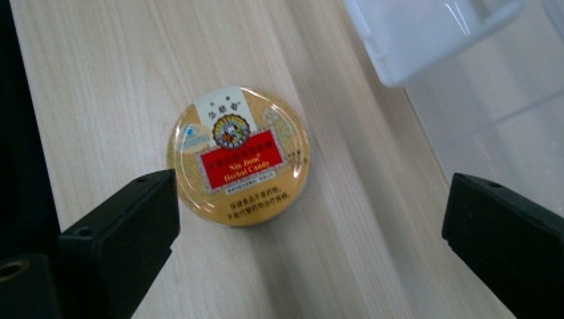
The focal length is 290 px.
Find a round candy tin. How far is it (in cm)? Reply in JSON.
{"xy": [237, 154], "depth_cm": 14.1}
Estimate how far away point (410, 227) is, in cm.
15.9
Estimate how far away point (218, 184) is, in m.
0.138
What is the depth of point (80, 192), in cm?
15.7
